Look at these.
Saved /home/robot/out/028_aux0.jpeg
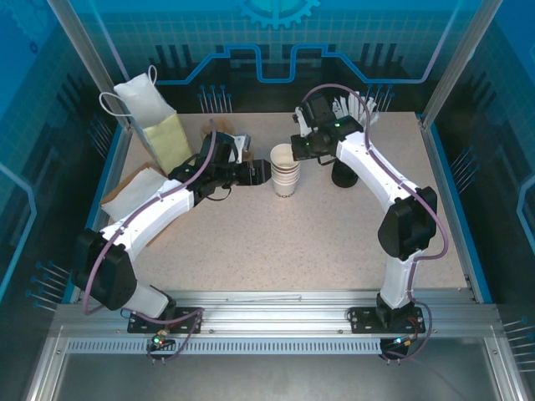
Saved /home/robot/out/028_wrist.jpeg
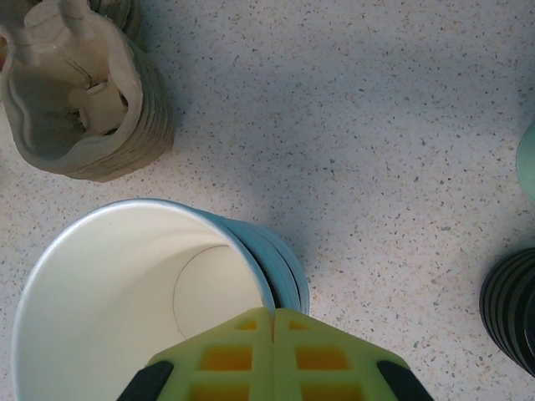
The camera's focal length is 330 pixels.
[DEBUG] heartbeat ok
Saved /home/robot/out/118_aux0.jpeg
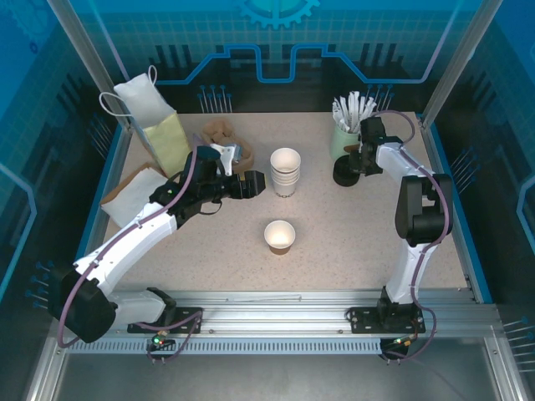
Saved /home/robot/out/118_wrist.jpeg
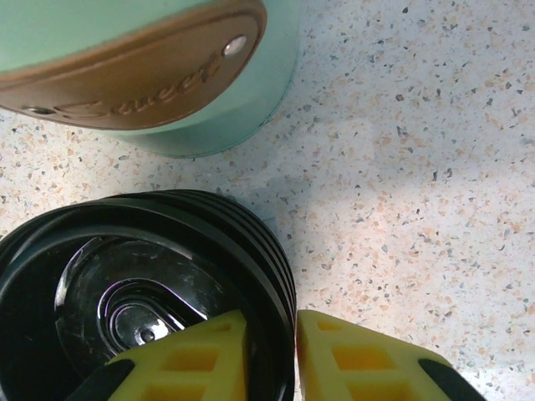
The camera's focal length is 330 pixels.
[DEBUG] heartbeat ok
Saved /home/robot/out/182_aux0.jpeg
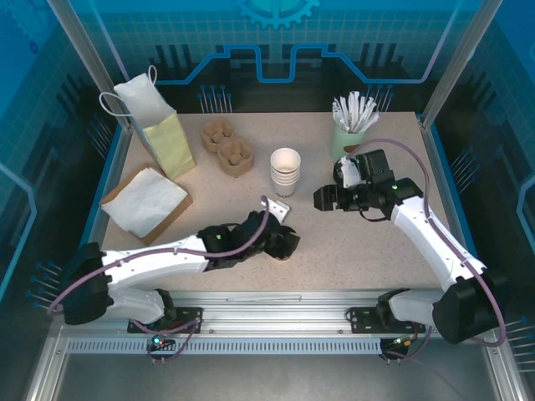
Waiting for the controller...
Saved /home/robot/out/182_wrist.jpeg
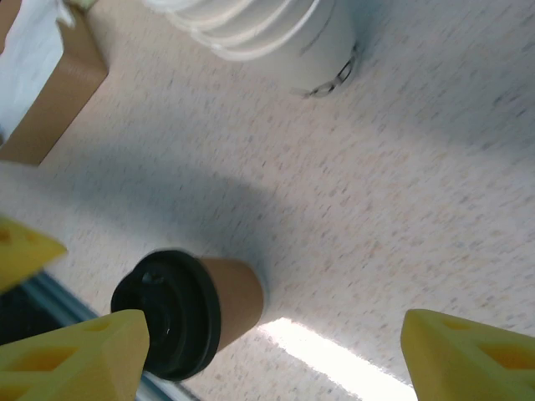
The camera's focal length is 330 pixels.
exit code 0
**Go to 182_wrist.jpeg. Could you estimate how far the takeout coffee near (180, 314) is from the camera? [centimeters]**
Somewhere near 20.1 cm.

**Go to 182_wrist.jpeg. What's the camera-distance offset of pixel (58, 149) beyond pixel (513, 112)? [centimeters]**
Just about 26.9 cm.

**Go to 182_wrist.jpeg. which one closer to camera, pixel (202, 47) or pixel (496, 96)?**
The closer one is pixel (496, 96).

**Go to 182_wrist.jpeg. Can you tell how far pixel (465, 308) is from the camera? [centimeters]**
It's about 21.5 cm away.

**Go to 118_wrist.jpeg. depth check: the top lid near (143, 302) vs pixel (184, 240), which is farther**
The top lid near (143, 302) is further away.

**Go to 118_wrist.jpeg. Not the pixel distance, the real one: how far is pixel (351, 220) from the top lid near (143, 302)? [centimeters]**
The distance is about 9.5 cm.

